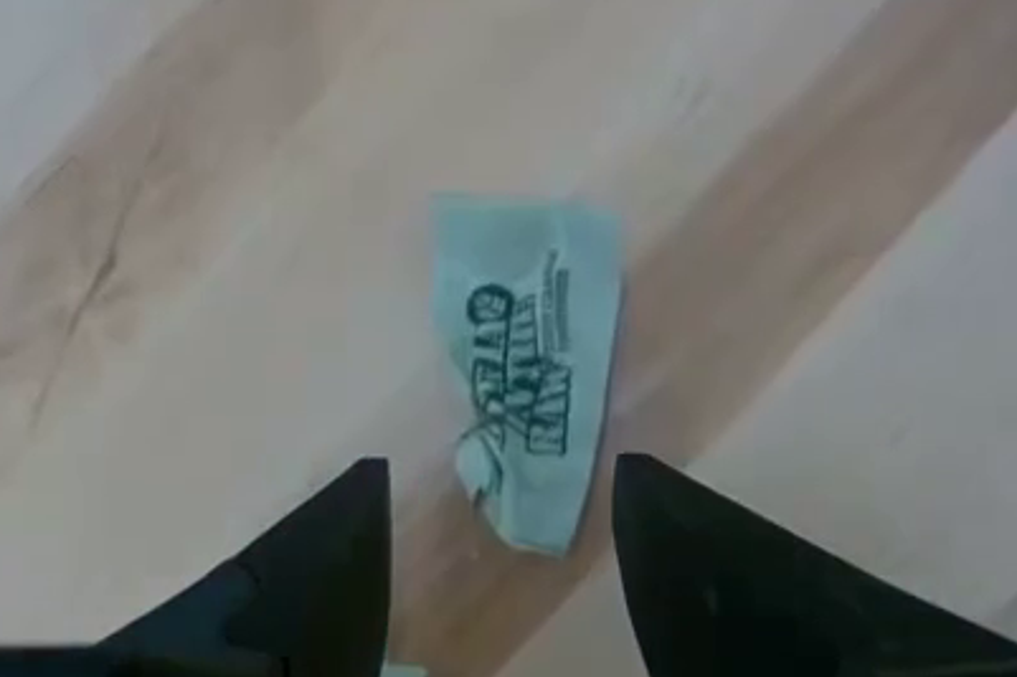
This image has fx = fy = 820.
The pale green-and-white Stevia packet at (x=526, y=252) is approximately 24 mm in width.
The estimate for the length of the pale green-and-white Stevia packet at (x=526, y=252) is 58 mm.
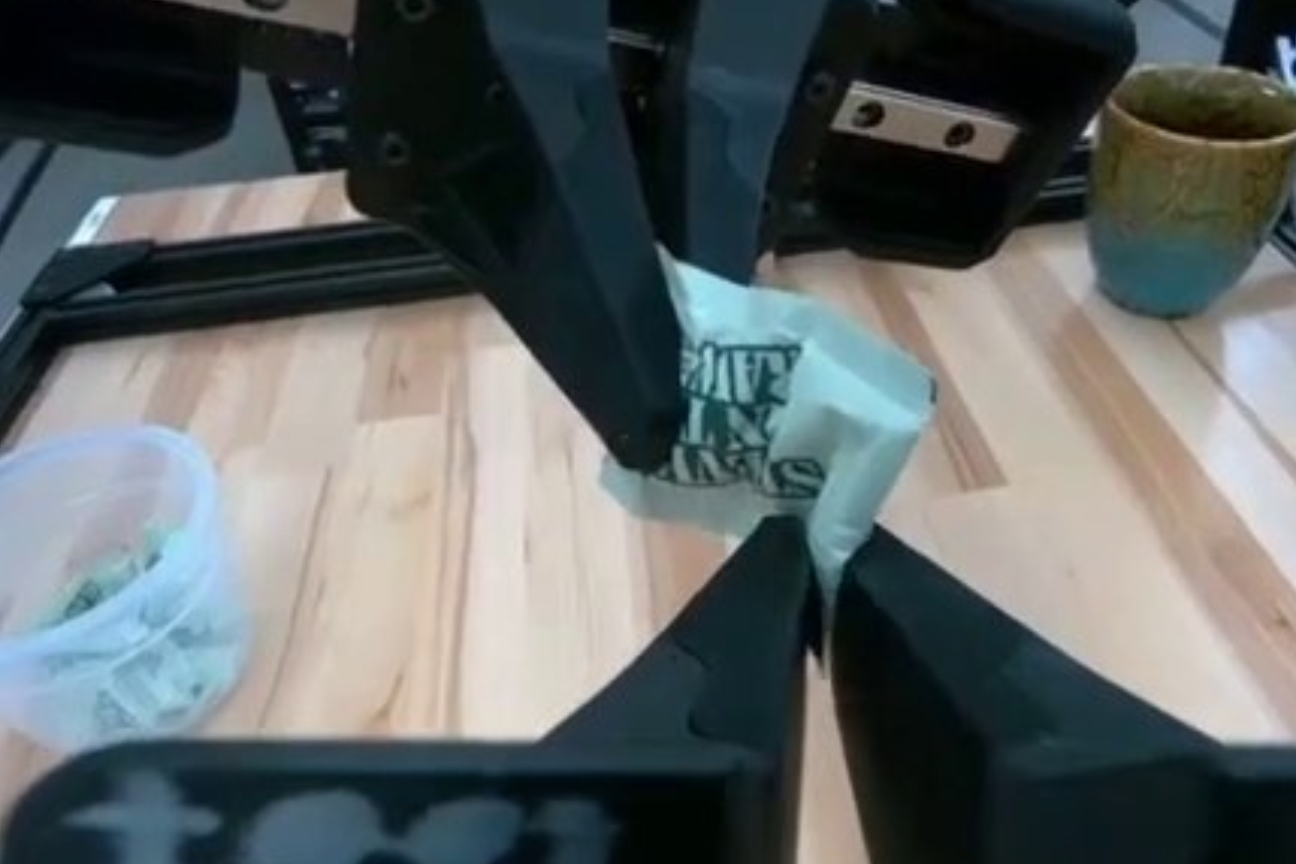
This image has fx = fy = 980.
The brown cup is approximately 93 mm in width.
The estimate for the length of the brown cup is 135 mm.
